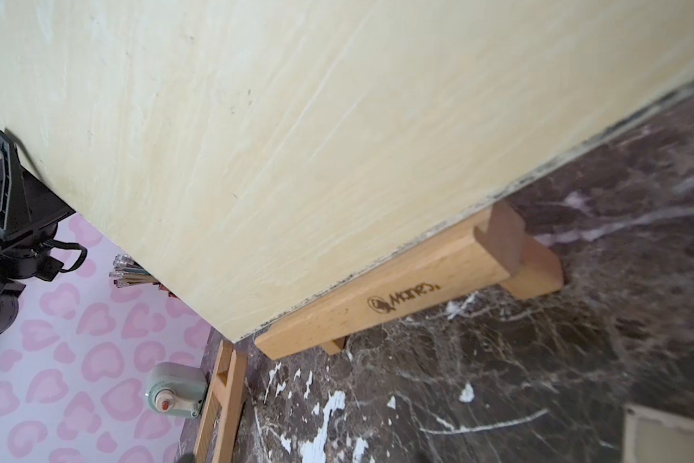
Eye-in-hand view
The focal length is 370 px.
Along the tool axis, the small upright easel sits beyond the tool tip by 0.056 metres.
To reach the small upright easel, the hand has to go right.
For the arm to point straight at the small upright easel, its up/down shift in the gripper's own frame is 0.006 metres up.
